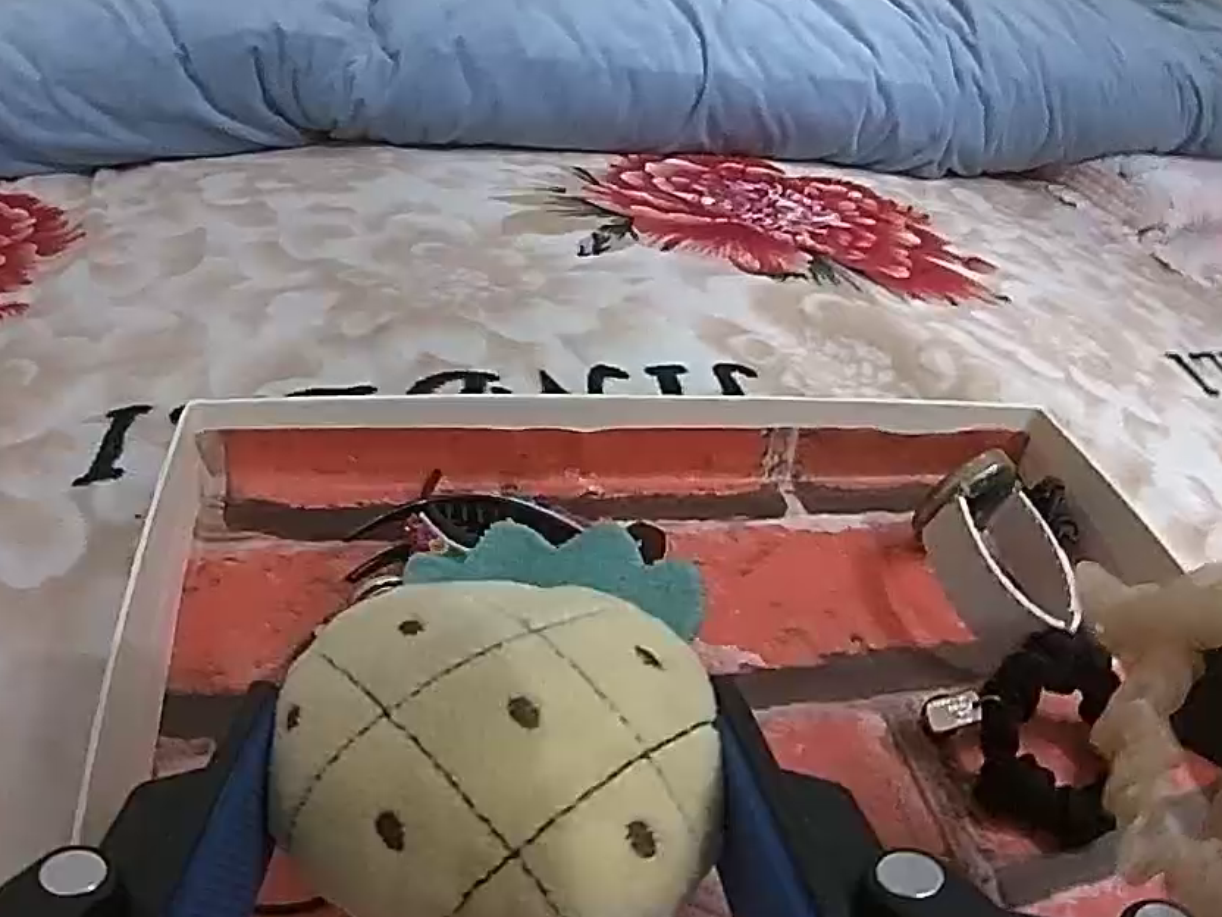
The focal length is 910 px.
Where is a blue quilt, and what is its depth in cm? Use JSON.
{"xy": [826, 53], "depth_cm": 64.5}
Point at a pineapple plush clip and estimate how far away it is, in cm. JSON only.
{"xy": [500, 770], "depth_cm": 9.2}
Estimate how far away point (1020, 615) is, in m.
0.233
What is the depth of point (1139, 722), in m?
0.130
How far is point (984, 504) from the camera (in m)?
0.274
